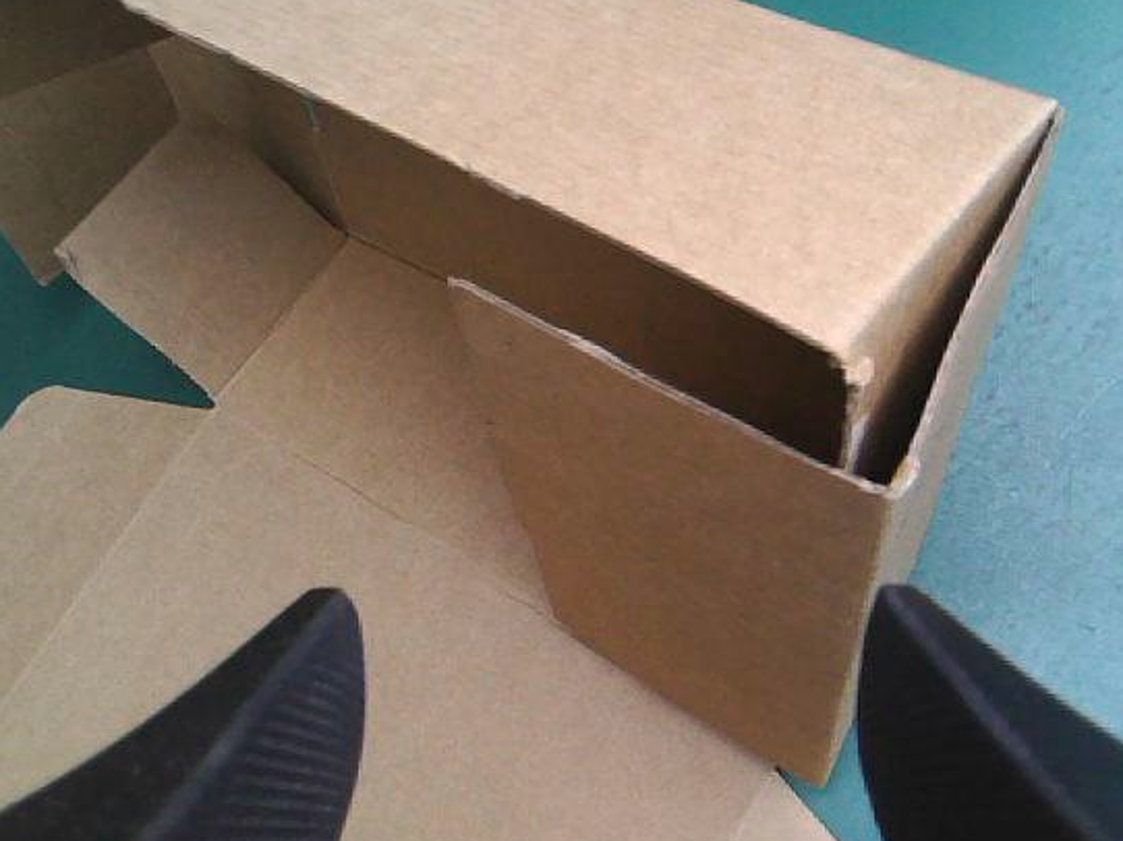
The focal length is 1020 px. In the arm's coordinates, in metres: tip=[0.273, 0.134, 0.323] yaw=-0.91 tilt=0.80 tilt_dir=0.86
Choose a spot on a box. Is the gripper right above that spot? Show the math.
Box: pixel (707, 230)
Going straight down, the gripper lands at: (731, 781)
Gap right in the image: about 0.012 m (as if seen from straight overhead; perspective puts the point's pixel left of the landing spot)
Gap up in the image: about 0.081 m
Image right, in the arm's axes = (cos(yaw), sin(yaw)) = (cos(-0.91), sin(-0.91)) = (0.614, -0.790)
Image up, in the arm's axes = (-sin(yaw), cos(yaw)) = (0.790, 0.614)
Move = gap right * image right + gap up * image up = 0.012 * (0.614, -0.790) + 0.081 * (0.790, 0.614) = (0.071, 0.040) m
New position = tip + move = (0.273, 0.134) + (0.071, 0.040) = (0.344, 0.174) m
Distance to move = sqrt(0.071^2 + 0.040^2) = 0.081 m
Lined up (within 0.02 m)? 0.081 >= 0.02, so no
